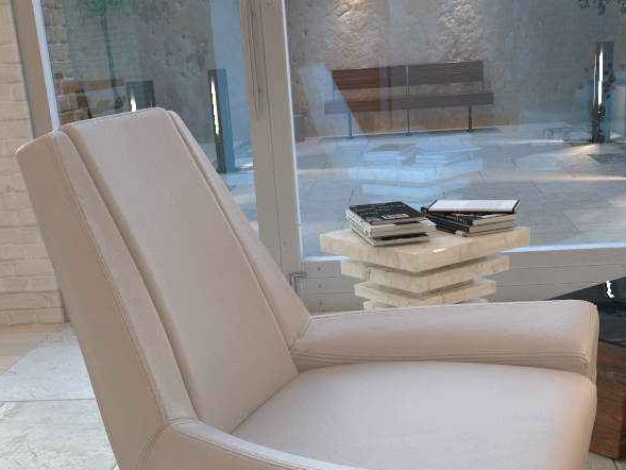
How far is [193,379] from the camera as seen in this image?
168 cm

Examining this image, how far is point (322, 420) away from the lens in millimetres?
1736

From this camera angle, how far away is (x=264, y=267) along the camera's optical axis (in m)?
2.05

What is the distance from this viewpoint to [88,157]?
5.51ft

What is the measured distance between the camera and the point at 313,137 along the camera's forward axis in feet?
13.1

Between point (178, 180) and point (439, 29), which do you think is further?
point (439, 29)

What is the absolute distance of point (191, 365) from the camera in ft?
5.55

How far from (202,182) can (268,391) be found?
0.46 meters

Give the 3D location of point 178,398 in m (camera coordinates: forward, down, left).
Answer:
(1.61, 0.28, 0.24)

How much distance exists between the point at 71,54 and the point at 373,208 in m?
1.64

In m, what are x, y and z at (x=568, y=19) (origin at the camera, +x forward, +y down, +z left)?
(3.83, -0.83, -1.00)

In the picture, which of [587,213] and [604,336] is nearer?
[604,336]

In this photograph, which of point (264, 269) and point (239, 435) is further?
point (264, 269)

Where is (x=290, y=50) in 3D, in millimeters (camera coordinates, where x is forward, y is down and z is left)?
(3951, -735, 90)

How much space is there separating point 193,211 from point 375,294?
51.0 inches

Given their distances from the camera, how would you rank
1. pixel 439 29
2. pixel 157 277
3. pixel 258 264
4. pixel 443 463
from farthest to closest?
1. pixel 439 29
2. pixel 258 264
3. pixel 157 277
4. pixel 443 463

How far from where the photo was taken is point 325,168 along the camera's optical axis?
4.03 m

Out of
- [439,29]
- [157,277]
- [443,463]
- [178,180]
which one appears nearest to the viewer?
[443,463]

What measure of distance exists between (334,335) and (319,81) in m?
2.08

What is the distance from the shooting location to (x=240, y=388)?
185cm

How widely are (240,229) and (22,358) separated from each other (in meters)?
2.02

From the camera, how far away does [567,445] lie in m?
1.59

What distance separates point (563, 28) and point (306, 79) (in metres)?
1.04
